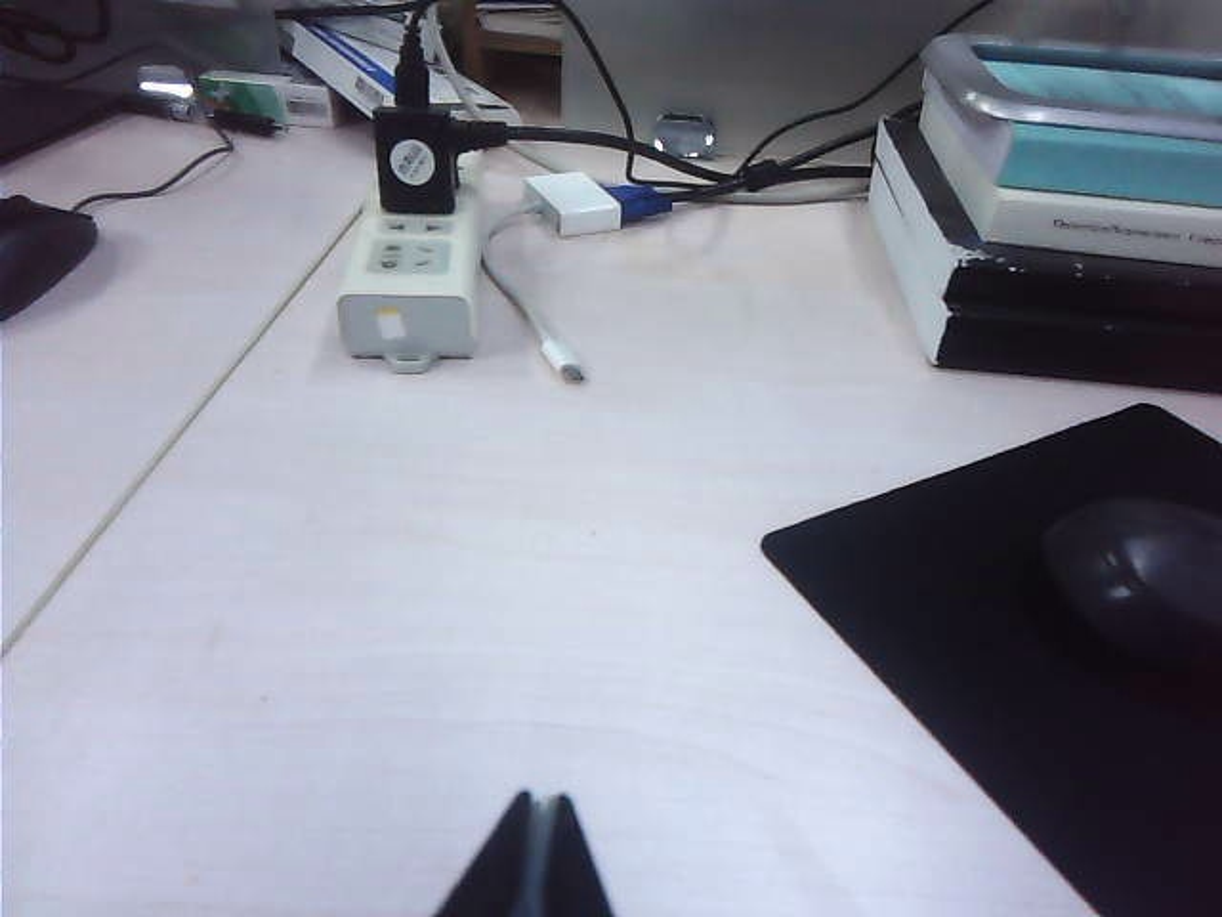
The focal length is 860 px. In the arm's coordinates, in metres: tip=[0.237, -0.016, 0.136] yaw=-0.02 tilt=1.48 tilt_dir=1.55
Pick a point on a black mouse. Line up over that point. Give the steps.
Black mouse: pixel (1135, 564)
Where the gripper would land: below the picture
Offset right in the picture ~ 0.160 m
Offset up in the picture ~ 0.141 m
Picture right, in the arm's axes = (cos(yaw), sin(yaw)) = (cos(-0.02), sin(-0.02)) = (1.000, -0.020)
Picture up, in the arm's axes = (-sin(yaw), cos(yaw)) = (0.020, 1.000)
Move = offset right * picture right + offset up * picture up = 0.160 * (1.000, -0.020) + 0.141 * (0.020, 1.000) = (0.163, 0.138) m
Goal = tip + move = (0.237, -0.016) + (0.163, 0.138) = (0.400, 0.122) m
Length of the move = sqrt(0.163**2 + 0.138**2) = 0.214 m
Already lined up (within 0.02 m)? 0.214 >= 0.02, so no
